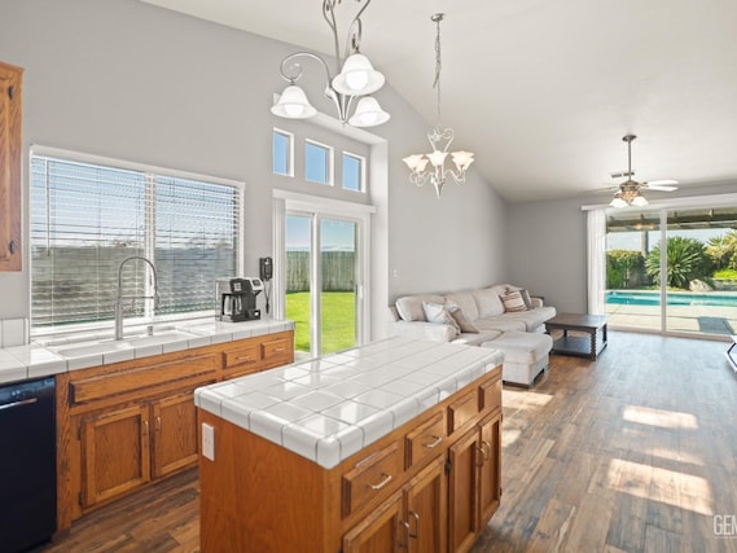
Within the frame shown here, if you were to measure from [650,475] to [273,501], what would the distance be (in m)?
2.59

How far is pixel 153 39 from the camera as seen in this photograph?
8.91 ft

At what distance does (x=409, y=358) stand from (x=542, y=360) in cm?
335

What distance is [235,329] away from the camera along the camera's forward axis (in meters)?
2.69

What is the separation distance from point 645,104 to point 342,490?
5.45 m

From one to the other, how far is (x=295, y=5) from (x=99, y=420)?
3046 millimetres

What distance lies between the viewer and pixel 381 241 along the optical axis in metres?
5.00

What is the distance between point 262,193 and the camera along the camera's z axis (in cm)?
350

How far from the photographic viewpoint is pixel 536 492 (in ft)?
7.85

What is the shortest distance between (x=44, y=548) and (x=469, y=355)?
7.15ft

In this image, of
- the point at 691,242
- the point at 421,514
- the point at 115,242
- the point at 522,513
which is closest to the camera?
the point at 421,514

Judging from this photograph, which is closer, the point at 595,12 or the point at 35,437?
the point at 35,437

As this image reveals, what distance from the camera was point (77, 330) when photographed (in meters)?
2.41

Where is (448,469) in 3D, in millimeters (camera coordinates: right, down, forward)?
(306, 742, 1561)

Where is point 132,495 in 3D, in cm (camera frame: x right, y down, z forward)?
(-134, 124, 221)

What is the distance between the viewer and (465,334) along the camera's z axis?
479 centimetres

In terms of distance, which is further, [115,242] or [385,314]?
[385,314]

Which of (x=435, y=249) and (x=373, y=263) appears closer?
(x=373, y=263)

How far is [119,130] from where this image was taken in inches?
101

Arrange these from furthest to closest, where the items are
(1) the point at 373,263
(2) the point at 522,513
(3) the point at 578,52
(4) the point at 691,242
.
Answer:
(4) the point at 691,242 > (1) the point at 373,263 > (3) the point at 578,52 > (2) the point at 522,513

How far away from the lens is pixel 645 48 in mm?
3887

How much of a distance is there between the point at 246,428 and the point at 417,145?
5.04m

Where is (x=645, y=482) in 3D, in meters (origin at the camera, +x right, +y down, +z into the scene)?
(1.68, 1.25, 2.52)
